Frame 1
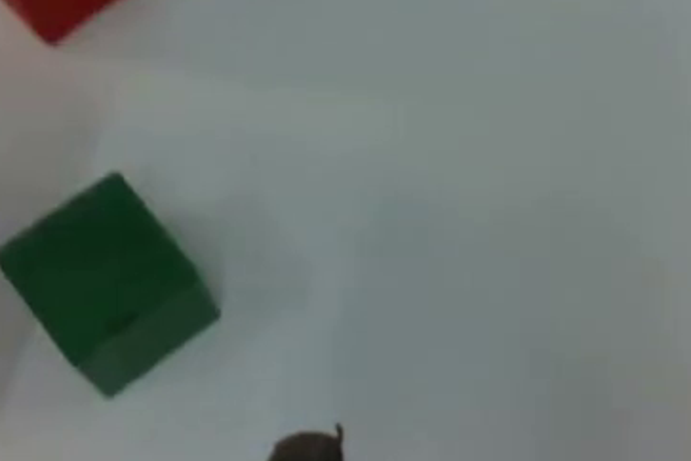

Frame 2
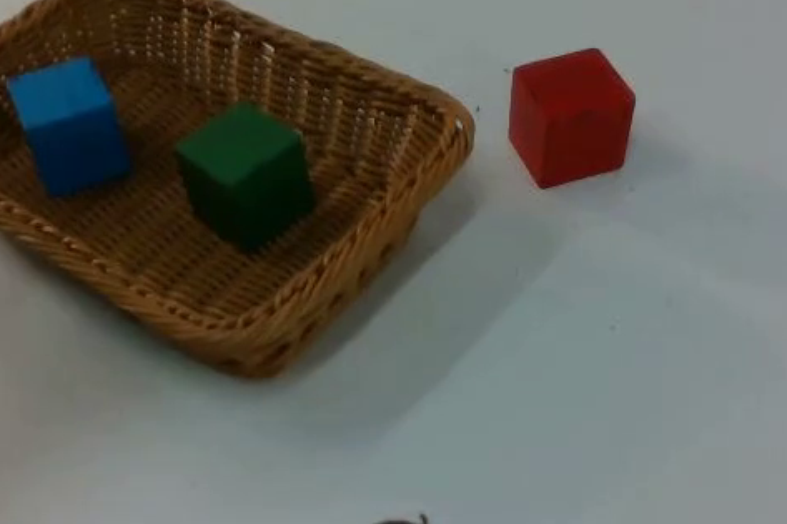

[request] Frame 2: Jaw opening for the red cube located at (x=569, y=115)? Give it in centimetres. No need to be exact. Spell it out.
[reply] Seven centimetres.
